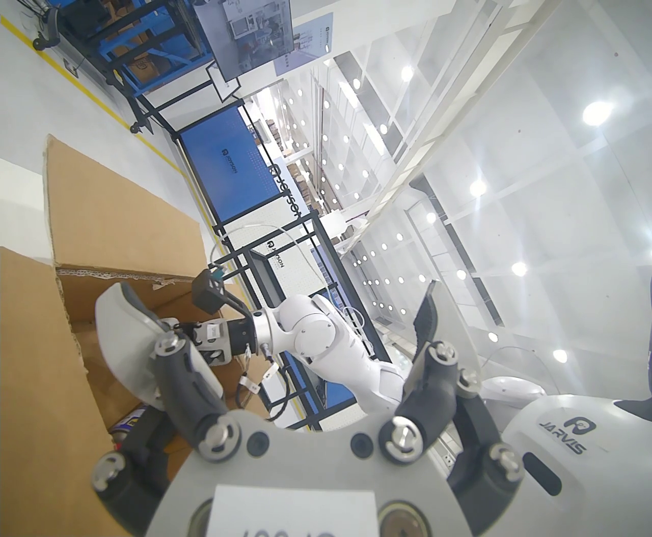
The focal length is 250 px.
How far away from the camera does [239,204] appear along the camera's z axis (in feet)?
10.818

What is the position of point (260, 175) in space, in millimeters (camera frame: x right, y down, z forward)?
(-695, -1319, 3286)

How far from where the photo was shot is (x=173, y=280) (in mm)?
382

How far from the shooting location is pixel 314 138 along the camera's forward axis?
210.28 inches

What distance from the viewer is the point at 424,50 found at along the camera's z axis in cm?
353.4

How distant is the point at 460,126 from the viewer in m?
3.853

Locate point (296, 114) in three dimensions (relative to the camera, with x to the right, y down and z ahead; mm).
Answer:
(-319, -3346, 5061)

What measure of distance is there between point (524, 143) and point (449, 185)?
52.09 inches

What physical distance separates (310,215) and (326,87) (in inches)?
192.68

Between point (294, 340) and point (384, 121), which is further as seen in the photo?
point (384, 121)

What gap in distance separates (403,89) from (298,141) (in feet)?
7.584

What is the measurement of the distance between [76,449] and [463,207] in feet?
17.603

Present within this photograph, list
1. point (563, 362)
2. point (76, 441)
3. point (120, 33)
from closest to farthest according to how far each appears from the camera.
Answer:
point (76, 441) < point (120, 33) < point (563, 362)

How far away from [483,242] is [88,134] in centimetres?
556.9

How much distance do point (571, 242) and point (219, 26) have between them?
4.941m

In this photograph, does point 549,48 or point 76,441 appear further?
point 549,48

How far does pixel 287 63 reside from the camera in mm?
3020

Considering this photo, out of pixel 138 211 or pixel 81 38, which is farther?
pixel 81 38

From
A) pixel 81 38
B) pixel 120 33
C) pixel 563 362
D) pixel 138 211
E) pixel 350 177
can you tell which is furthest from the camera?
pixel 350 177

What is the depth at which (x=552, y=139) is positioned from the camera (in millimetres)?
2938

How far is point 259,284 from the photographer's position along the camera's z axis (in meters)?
1.050

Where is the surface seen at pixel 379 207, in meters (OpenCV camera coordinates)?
(1.560, -1.498, 5.582)

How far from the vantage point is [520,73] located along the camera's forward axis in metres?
2.895
